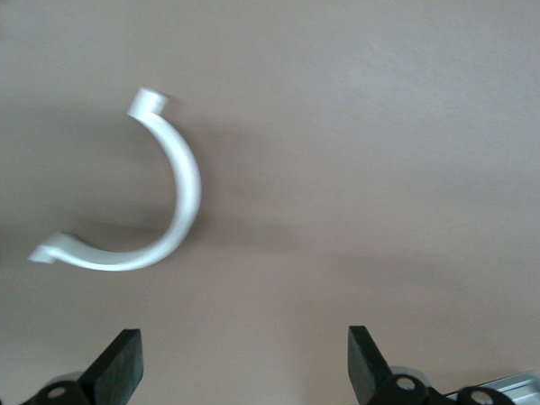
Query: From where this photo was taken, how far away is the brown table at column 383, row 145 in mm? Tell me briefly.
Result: Looks like 324 millimetres.
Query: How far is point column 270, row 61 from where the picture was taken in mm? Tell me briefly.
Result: Depth: 301 millimetres.
